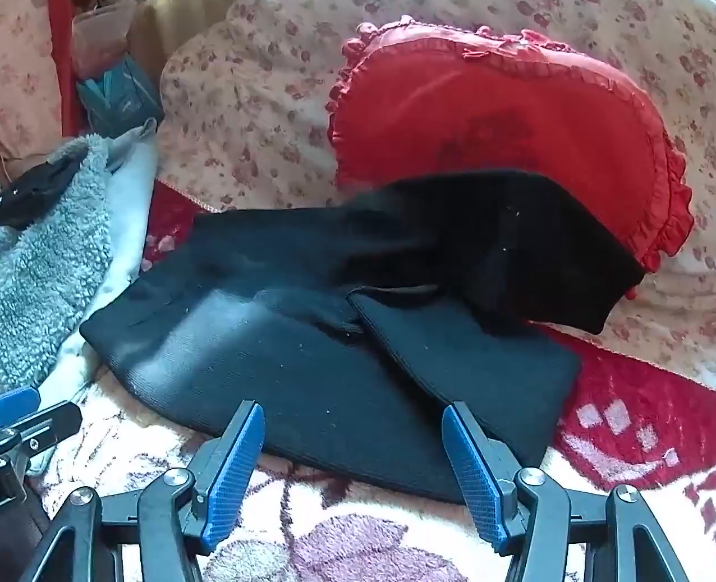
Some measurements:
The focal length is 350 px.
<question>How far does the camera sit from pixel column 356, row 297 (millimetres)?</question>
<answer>268</answer>
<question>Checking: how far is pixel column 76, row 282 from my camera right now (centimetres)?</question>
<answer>30.2</answer>
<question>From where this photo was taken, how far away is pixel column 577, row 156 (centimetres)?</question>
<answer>25.8</answer>
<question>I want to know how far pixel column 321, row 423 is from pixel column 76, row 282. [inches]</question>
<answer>13.1</answer>
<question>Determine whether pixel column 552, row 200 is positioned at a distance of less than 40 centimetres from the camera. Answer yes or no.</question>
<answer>Yes</answer>
